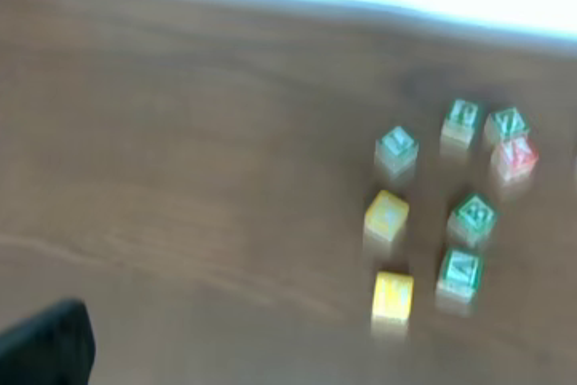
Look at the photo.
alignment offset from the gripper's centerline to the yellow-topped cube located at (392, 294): 43 mm to the right and 225 mm down.
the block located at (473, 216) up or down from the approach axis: Down.
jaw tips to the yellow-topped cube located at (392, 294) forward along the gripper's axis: 258 mm.
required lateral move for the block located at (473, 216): Right.
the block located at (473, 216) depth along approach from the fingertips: 311 mm.
